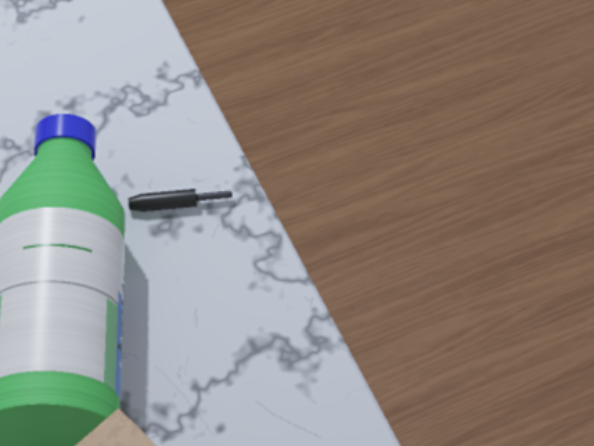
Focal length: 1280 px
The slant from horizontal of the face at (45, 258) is 1 degree.
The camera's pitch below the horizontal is 57 degrees.
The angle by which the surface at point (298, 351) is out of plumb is 90 degrees.
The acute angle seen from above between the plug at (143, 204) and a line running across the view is 7 degrees.
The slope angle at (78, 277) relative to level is 27 degrees.
